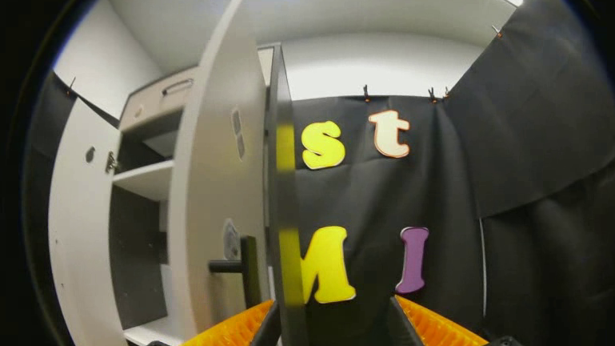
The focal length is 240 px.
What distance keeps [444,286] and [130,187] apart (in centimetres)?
123.7

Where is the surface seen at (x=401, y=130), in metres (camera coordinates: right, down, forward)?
(0.421, -0.237, 1.047)

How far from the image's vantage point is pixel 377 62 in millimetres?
1295

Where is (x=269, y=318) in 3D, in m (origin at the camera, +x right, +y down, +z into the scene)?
(-0.024, 0.093, 0.115)

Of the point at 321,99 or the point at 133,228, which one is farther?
the point at 321,99

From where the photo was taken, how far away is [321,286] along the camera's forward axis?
805mm

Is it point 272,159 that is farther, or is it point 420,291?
point 420,291

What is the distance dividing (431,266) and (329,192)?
0.55 meters

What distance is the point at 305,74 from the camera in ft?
4.12

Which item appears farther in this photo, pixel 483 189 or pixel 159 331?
pixel 483 189

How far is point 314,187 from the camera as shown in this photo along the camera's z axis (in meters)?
0.96

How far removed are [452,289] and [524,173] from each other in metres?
0.63

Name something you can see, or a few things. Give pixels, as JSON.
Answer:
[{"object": "handle", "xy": [241, 264]}]

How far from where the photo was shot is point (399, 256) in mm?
843

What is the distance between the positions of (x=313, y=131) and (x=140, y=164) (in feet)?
2.38

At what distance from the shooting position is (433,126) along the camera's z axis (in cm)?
104.5

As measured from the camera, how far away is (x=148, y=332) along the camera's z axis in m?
0.42

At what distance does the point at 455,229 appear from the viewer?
859 mm
